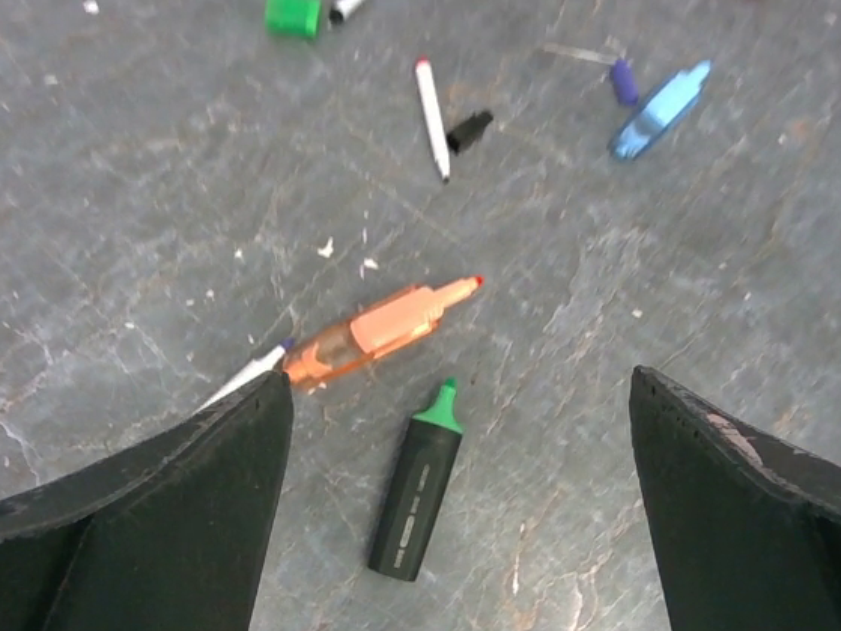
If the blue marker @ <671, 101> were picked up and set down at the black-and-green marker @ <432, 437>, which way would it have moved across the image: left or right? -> Left
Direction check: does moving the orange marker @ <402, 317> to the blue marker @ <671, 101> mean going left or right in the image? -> Right
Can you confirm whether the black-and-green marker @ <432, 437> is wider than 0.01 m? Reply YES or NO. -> YES
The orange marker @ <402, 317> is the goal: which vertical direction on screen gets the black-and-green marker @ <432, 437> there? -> Up
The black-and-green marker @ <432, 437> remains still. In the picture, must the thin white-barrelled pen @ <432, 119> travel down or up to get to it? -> Down
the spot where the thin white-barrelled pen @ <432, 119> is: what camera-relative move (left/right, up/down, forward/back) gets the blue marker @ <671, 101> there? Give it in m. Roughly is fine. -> 0.16 m left / 0.02 m down / 0.04 m back
